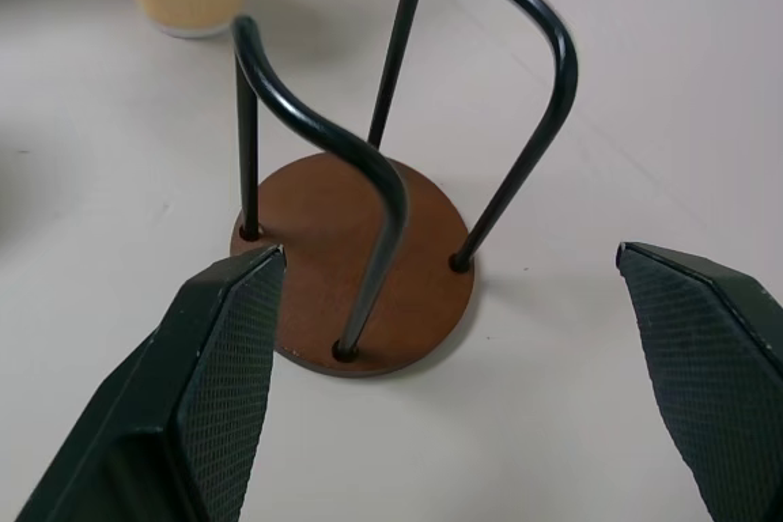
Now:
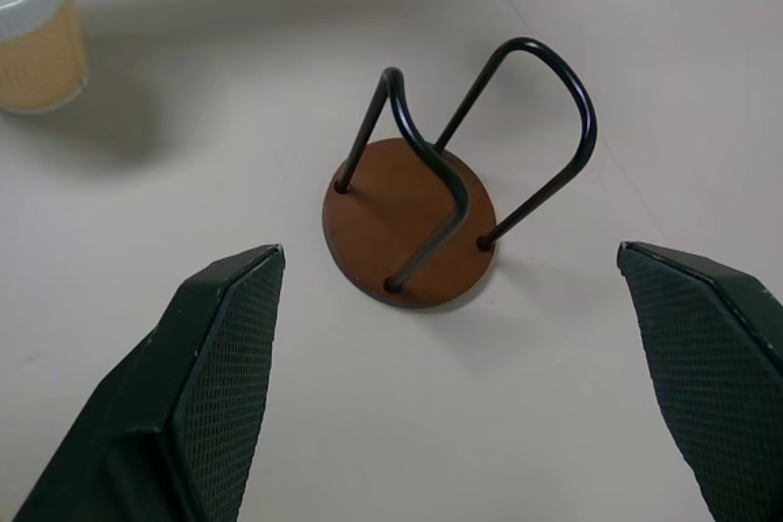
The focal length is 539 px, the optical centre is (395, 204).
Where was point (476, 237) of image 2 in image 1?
[447, 256]
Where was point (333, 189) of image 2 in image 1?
[239, 237]
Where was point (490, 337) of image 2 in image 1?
[494, 390]
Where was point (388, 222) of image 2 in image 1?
[323, 264]
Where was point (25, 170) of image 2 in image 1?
out of view
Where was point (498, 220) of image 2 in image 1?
[469, 228]
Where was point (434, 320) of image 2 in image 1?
[411, 383]
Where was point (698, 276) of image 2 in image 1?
on the gripper
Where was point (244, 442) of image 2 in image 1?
on the gripper
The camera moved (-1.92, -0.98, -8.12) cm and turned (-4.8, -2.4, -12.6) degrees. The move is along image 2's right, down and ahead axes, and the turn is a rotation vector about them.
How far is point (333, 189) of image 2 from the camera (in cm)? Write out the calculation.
Same point in image 1: (239, 237)
Lens distortion: small
With the camera's turn undone = (239, 237) rotated by (4.8, 2.4, 12.6) degrees = (264, 160)
Parallax in x = 264 - 333 = -69 px
Pixels from centre = 264 - 395 = -131 px
Depth = (focal length * move right - pixels from centre * move ahead) / parallax = (539 * (-1.92) - (-131) * (-8.12)) / (-69) = (-1034.88 - 1063.72) / (-69) = -2098.6 / (-69) = 30.4 cm
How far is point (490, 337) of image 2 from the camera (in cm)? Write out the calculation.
Same point in image 1: (494, 390)
Lens distortion: small
With the camera's turn undone = (494, 390) rotated by (4.8, 2.4, 12.6) degrees = (477, 361)
Parallax in y = 361 - 337 = 24 px
Pixels from centre = 361 - 204 = 157 px
Depth = (focal length * move down - pixels from centre * move ahead) / parallax = (539 * (-0.98) - 157 * (-8.12)) / 24 = (-528.22 - (-1274.84)) / 24 = 746.62 / 24 = 31.1 cm
